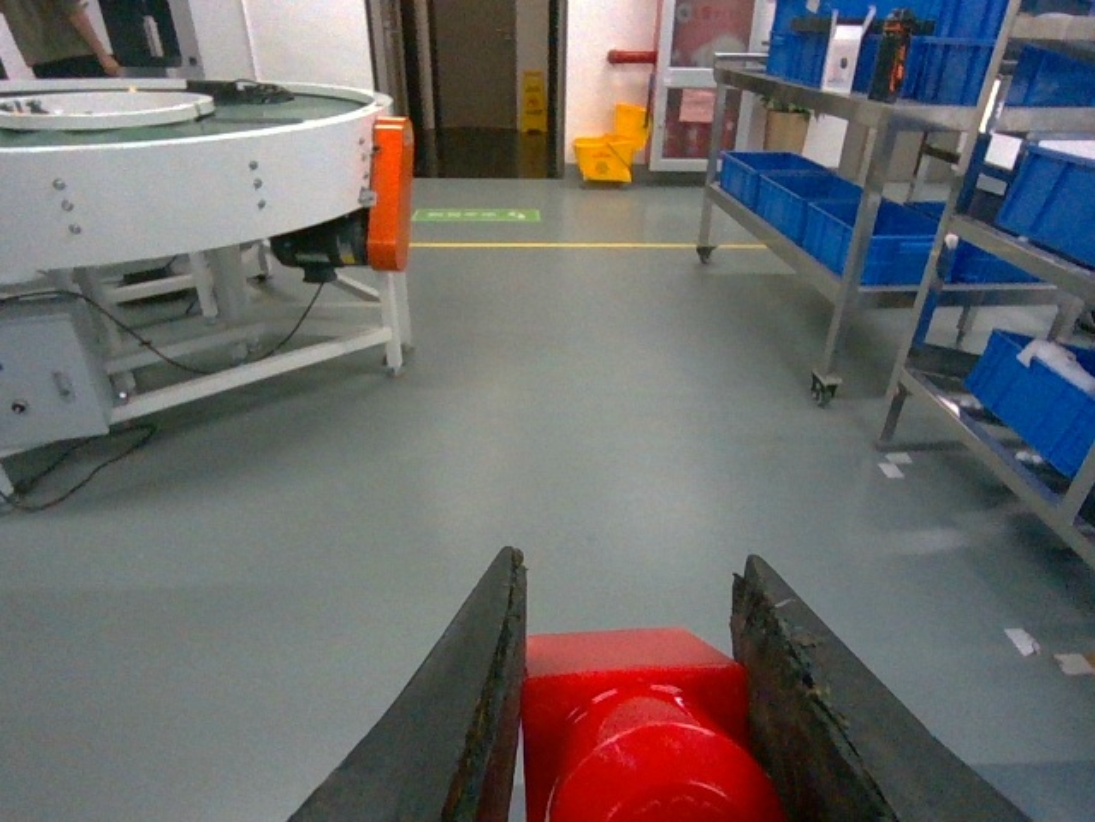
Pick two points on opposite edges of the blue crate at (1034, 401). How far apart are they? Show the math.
Real size ≈ 15.8 cm
Endpoints: (1012, 427), (1058, 375)
Apparent size = √((1058 - 1012)² + (427 - 375)²) = 69 px
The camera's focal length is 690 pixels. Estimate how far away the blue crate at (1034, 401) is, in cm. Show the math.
Distance = focal length × real size / apparent size = 690 × 15.8 / 69 = 158.0 cm
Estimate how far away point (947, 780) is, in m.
0.06
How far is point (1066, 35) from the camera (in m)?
1.33
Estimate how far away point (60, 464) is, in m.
1.91
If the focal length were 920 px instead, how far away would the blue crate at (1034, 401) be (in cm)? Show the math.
Distance = focal length × real size / apparent size = 920 × 15.8 / 69 = 210.7 cm
